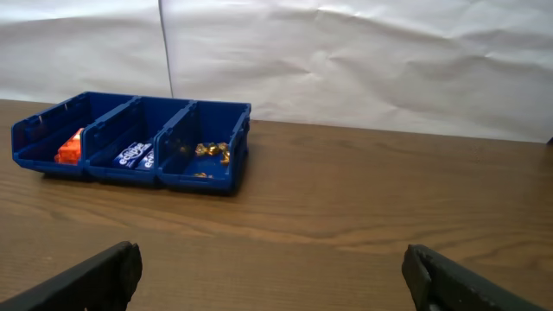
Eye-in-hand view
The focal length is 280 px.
Quick one: is the blue plastic tray at pixel (122,120) leftward of the tool tip? True or false? Answer: True.
distance camera the blue plastic tray at pixel (122,120)
(Unit: meters) Just the number. Answer: 0.433
